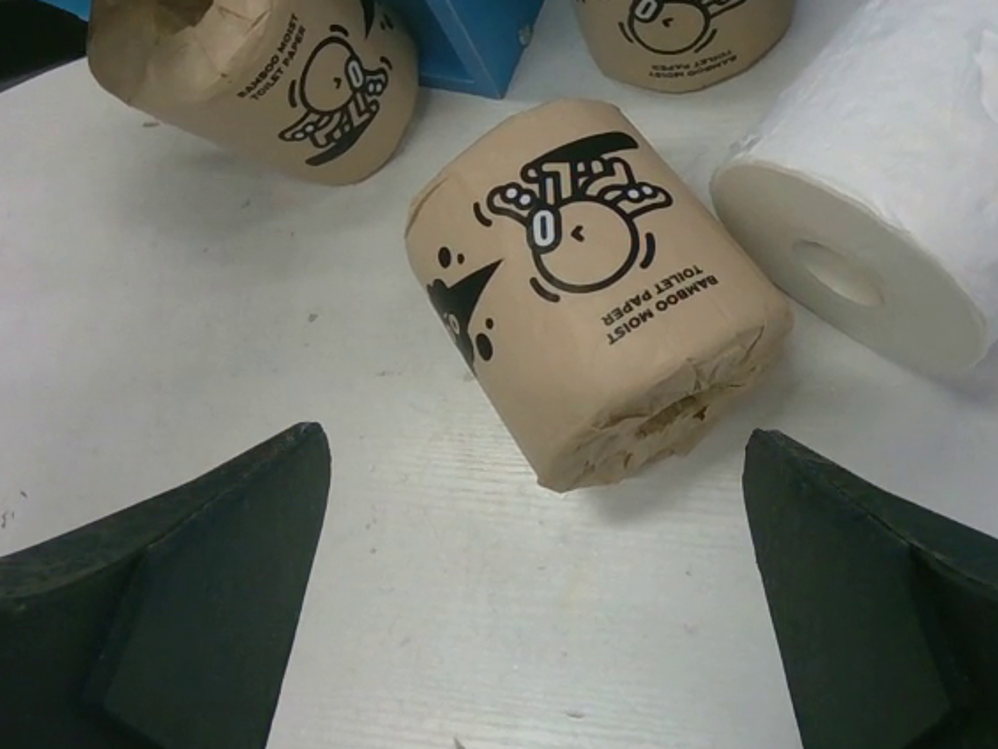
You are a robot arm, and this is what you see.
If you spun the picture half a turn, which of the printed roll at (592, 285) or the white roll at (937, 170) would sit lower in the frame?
The white roll
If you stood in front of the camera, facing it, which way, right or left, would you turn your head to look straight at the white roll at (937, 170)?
Left
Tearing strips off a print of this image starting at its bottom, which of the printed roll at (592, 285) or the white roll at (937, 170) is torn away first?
The printed roll
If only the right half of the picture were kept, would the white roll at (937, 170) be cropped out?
No
